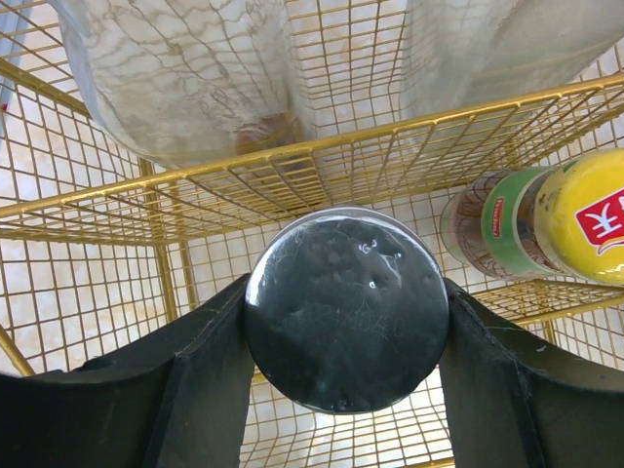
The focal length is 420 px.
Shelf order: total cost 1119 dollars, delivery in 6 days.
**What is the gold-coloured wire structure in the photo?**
A wire rack with shelves

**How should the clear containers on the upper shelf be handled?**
Gently, keeping them upright

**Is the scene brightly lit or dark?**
Brightly lit

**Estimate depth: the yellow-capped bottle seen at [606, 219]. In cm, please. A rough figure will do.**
10 cm

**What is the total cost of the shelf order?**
1119 dollars

